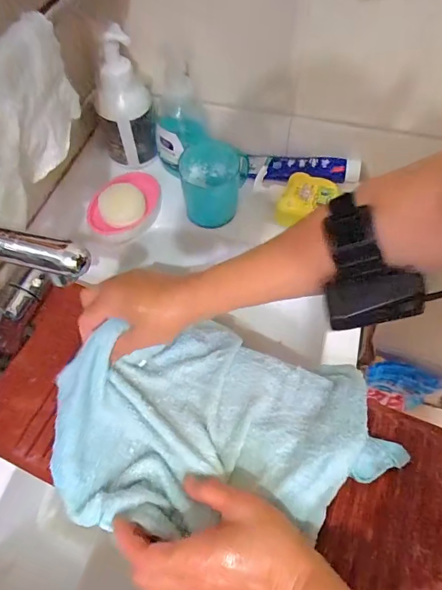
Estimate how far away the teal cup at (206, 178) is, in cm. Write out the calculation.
Edge pixels: (209, 138), (209, 229)
Physical size ~ 12.9 cm
Size in pixels = 229 - 138 = 91 px
Focal length ~ 400 px
Distance from the camera = focal length * physical size / size in pixels = 400 * 12.9 / 91 = 56.7 cm
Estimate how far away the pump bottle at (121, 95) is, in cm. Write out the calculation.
Edge pixels: (103, 31), (143, 164)
Physical size ~ 19.7 cm
Size in pixels = sqrt((143 - 103)**2 + (164 - 31)**2) = 139 px
Distance from the camera = focal length * physical size / size in pixels = 400 * 19.7 / 139 = 56.7 cm
